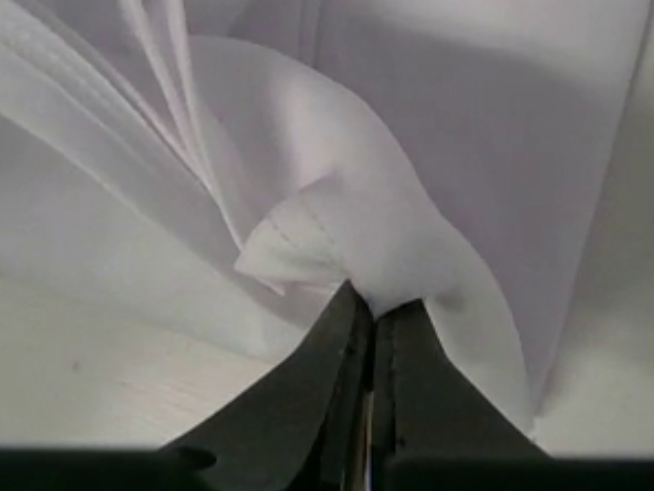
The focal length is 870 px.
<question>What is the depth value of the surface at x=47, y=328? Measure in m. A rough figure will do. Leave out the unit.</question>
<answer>0.38</answer>
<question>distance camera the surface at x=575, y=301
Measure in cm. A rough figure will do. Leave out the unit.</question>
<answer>25</answer>
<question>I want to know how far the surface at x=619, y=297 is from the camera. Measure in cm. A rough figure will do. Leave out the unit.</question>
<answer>24</answer>
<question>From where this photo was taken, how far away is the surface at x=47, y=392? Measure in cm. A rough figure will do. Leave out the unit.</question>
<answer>41</answer>
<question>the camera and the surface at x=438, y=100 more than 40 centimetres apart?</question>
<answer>no</answer>
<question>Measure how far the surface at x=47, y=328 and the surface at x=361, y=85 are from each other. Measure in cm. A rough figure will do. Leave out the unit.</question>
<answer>20</answer>
